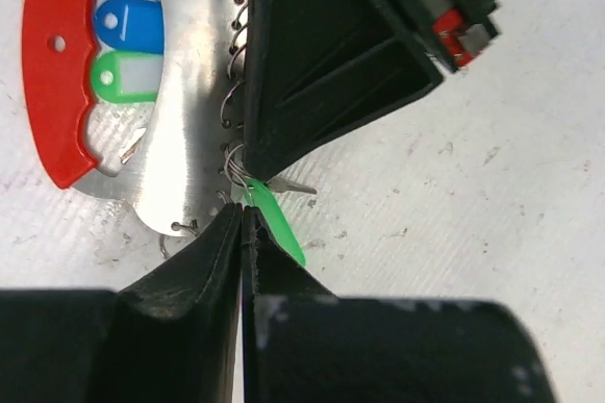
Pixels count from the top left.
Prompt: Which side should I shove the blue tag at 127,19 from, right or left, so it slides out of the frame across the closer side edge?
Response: Right

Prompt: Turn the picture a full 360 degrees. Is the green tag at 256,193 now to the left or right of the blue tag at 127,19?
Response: Right

